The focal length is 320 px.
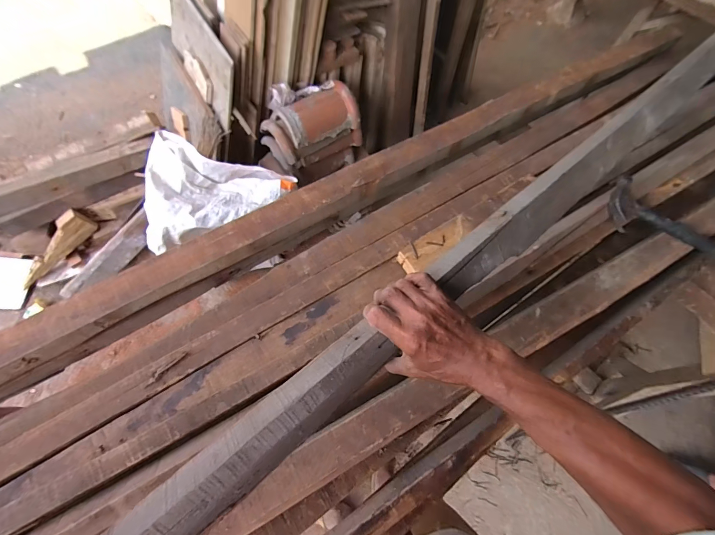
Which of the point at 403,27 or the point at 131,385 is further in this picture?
the point at 403,27

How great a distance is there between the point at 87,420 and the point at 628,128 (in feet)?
3.299

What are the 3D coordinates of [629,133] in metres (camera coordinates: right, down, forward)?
(0.479, -0.235, 0.570)

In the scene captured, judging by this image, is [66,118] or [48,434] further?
[66,118]

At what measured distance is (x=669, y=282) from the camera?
67.4cm

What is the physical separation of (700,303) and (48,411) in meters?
1.435

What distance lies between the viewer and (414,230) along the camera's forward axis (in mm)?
663

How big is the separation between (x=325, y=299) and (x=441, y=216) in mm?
307

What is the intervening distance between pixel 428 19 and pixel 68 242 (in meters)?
1.778

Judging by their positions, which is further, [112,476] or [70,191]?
[70,191]

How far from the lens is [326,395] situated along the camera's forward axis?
0.336m

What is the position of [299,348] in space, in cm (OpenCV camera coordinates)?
(-9.4, 12.9, 51.9)

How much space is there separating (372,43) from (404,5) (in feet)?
0.736

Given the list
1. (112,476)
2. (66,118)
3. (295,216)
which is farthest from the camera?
(66,118)

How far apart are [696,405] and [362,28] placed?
6.808 ft

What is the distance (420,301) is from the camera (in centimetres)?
36.2

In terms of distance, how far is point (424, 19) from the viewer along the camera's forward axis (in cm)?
129.6

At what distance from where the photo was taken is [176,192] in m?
1.077

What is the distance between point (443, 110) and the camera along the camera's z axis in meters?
1.910

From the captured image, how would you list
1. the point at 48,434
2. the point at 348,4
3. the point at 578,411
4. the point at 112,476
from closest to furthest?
the point at 578,411, the point at 112,476, the point at 48,434, the point at 348,4

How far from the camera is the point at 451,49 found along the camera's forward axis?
163.6cm

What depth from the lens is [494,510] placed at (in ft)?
3.935

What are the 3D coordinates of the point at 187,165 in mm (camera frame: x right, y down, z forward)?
(-564, -337, 1074)
